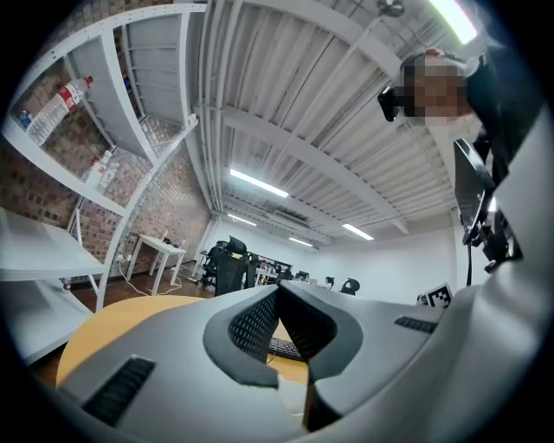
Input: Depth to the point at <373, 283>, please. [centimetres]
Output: 305.8 centimetres, roughly.
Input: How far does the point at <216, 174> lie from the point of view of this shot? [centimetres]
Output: 255.9 centimetres.
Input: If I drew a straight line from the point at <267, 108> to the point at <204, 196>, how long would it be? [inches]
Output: Close to 109.2 inches.
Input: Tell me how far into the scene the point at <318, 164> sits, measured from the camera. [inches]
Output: Roughly 71.7 inches from the viewpoint.
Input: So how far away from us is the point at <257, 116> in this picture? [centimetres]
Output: Estimated at 156.3 centimetres.
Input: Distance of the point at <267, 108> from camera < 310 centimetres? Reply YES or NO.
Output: YES
